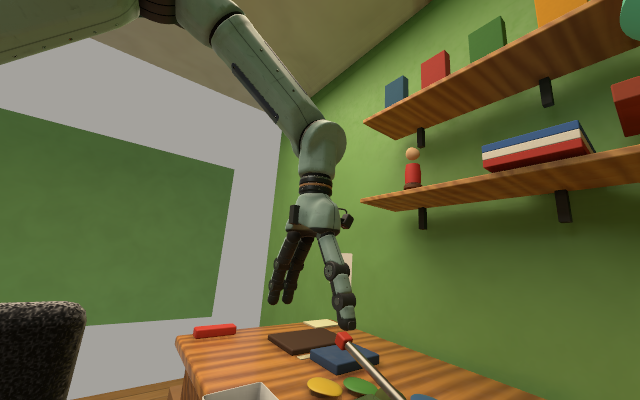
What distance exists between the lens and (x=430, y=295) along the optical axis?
3.952 feet

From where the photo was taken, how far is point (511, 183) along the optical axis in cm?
81.2

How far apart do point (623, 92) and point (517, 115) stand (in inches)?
18.59

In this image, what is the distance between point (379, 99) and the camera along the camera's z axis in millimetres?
1747

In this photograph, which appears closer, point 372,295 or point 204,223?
point 372,295

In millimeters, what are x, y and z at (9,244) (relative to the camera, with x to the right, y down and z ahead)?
(-3842, 551, 3119)

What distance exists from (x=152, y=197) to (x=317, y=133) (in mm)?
4554

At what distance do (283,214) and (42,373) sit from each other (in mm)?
2178

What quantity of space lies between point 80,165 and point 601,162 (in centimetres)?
511.4

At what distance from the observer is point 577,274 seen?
0.830 metres

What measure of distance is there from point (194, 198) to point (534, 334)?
4.675 m

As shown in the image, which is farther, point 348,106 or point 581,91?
point 348,106

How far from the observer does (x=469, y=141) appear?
3.925 feet

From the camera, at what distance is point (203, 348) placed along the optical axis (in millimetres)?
999

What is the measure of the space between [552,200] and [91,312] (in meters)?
4.989

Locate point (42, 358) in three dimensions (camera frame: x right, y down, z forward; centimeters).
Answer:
(-41.6, 23.8, 37.8)

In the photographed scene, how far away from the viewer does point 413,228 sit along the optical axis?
134.6 cm

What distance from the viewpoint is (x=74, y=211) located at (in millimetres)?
3511

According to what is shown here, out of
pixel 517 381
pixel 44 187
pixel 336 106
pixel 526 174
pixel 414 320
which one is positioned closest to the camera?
pixel 526 174

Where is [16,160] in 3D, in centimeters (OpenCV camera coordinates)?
(-391.3, -50.9, 325.1)

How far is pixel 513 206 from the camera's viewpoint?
1.007 m

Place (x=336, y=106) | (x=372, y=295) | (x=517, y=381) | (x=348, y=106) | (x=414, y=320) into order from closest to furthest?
(x=517, y=381) → (x=414, y=320) → (x=372, y=295) → (x=348, y=106) → (x=336, y=106)

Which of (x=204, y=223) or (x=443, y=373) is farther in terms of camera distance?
(x=204, y=223)
